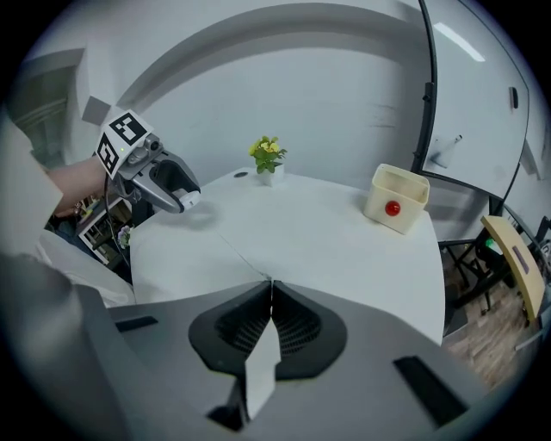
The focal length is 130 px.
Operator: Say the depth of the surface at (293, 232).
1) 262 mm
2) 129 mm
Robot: 1)
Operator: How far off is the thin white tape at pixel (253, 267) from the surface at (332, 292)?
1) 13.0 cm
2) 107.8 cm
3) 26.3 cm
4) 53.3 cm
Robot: 1)
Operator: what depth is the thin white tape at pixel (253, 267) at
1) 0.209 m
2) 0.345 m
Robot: 1)
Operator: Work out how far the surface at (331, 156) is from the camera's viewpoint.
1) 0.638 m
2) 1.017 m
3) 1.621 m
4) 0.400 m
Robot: 1)
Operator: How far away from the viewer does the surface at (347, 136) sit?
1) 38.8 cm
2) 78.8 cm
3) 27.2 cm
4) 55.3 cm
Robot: 4)
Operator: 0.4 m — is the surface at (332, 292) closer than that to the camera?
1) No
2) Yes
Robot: 2)
